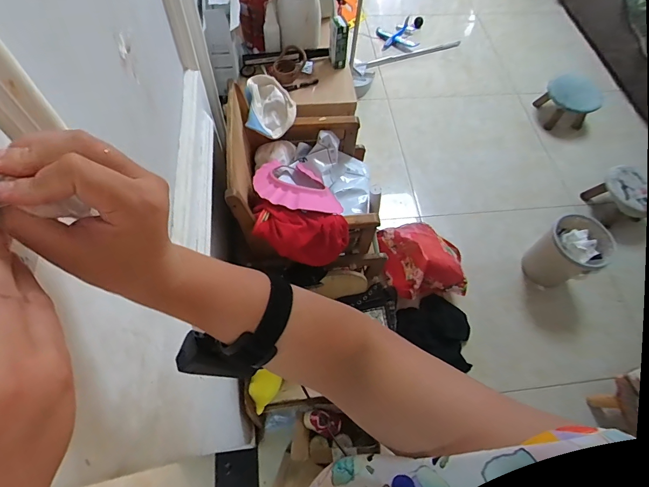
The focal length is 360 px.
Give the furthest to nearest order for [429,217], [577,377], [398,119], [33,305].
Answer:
[398,119] > [429,217] > [577,377] > [33,305]

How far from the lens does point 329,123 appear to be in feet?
3.567

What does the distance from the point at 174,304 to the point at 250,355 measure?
0.079m

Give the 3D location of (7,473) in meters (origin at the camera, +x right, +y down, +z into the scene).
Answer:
(-0.126, 0.091, 0.144)

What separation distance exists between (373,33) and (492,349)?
2216 mm

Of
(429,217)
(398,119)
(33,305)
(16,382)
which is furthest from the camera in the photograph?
(398,119)

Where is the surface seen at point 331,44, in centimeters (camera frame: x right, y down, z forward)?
(2.1, -62.4, 113.6)

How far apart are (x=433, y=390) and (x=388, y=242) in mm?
1255

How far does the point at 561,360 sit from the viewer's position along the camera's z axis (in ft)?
4.613

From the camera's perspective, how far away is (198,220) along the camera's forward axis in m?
0.700

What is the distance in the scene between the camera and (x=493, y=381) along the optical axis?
144.8 cm

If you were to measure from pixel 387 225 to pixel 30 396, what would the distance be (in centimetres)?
158.2

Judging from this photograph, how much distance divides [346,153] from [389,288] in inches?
18.24

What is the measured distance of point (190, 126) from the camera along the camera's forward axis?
64.9 cm

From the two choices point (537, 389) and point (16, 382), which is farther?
point (537, 389)

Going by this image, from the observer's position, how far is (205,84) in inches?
35.07

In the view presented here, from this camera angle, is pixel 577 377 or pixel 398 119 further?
pixel 398 119

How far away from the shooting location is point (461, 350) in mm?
1459

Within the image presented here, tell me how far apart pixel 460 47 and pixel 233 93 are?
2177mm

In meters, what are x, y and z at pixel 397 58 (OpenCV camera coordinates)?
(0.489, -1.235, 2.424)

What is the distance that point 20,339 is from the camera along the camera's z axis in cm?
15.8

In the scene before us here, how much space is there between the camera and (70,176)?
178 millimetres

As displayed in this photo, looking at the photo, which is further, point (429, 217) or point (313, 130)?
point (429, 217)
